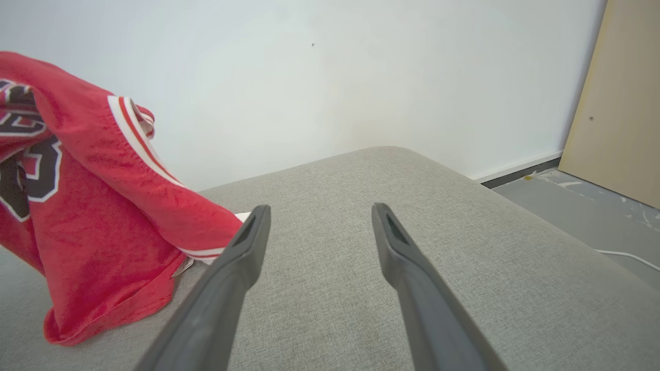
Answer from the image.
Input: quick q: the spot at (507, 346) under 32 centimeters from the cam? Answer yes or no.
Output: Yes
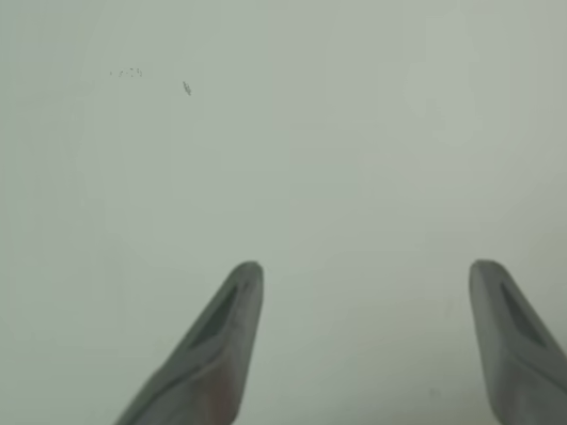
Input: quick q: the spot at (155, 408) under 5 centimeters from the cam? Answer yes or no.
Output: No
